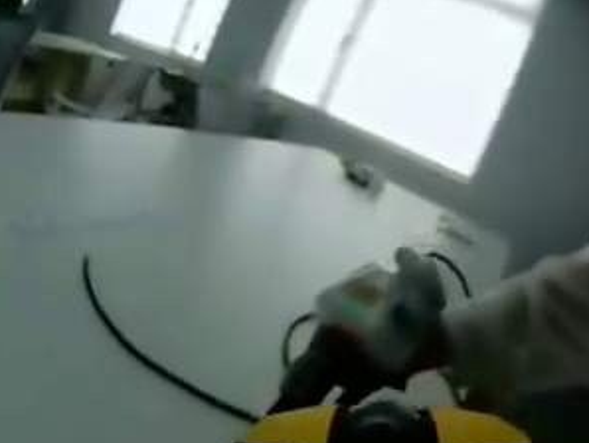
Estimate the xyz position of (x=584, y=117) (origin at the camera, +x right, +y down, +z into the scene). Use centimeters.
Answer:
(164.6, -61.7, 194.8)

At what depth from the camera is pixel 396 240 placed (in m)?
1.162

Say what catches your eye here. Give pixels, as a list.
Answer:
- small grey cable gland [386, 436]

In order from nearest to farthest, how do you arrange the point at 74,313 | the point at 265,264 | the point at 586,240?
the point at 74,313, the point at 265,264, the point at 586,240

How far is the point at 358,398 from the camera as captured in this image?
28.6cm

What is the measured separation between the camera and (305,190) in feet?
4.238

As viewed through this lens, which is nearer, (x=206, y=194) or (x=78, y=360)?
(x=78, y=360)

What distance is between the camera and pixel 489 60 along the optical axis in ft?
7.335

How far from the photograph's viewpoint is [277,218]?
0.960 metres

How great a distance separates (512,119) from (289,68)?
5.319 feet

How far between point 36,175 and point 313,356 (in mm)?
637

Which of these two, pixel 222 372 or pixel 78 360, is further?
pixel 222 372

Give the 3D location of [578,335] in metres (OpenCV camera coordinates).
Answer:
(0.205, 0.087, 0.249)

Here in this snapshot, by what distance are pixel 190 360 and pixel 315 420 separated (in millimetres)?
352

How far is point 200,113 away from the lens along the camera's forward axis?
1604 mm

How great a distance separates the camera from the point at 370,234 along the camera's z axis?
3.654ft

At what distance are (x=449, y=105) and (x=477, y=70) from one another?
11.46 inches

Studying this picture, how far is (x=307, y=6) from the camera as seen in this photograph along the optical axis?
9.255 ft
